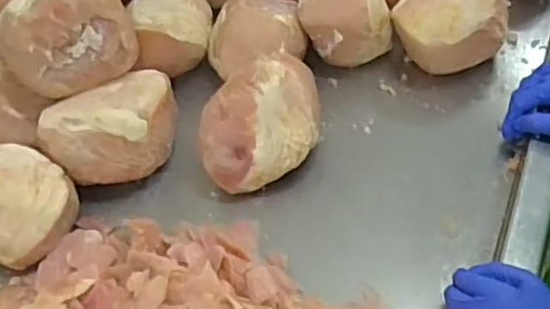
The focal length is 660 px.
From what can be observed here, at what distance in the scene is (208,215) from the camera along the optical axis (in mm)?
723

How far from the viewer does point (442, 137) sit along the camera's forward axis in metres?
0.733

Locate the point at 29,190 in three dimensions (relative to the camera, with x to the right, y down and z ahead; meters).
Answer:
(-0.235, 0.033, 0.664)

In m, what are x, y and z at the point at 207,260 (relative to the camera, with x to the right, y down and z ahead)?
(-0.060, 0.095, 0.616)

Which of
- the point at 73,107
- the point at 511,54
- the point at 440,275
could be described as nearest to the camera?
the point at 440,275

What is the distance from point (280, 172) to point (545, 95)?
11.26 inches

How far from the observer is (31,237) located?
651 millimetres

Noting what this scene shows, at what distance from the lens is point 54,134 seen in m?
0.700

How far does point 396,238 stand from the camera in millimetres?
679

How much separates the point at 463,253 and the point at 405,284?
6.7 cm

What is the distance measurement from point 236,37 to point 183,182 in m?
0.178

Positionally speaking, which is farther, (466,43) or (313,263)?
(466,43)

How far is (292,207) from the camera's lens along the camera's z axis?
0.722 meters

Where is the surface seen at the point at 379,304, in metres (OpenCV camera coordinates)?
(0.099, 0.140, 0.629)

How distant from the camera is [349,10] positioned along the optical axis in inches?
29.68

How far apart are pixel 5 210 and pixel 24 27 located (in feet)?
0.608

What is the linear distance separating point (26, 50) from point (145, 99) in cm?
12.7

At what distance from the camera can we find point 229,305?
1.908ft

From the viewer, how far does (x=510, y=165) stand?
2.278 ft

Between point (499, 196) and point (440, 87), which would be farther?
point (440, 87)

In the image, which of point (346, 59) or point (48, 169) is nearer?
point (48, 169)

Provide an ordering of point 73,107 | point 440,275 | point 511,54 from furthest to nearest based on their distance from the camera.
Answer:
point 511,54, point 73,107, point 440,275

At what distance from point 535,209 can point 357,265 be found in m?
0.180
